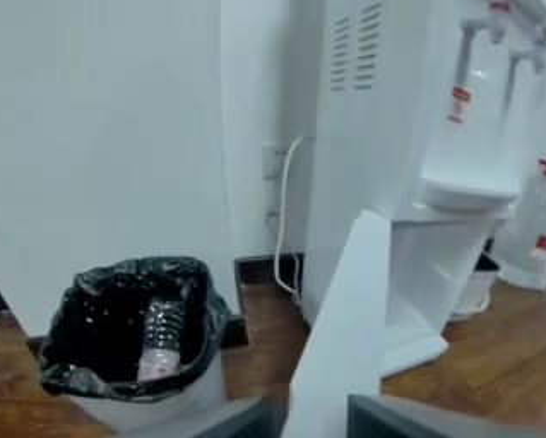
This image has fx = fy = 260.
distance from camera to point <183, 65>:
0.336 m.
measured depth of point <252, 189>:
0.668 m.
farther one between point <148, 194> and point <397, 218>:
Point <148, 194>.
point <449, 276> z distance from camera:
0.454 m.
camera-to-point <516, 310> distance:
0.611 m.
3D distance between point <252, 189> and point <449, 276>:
0.506 m.
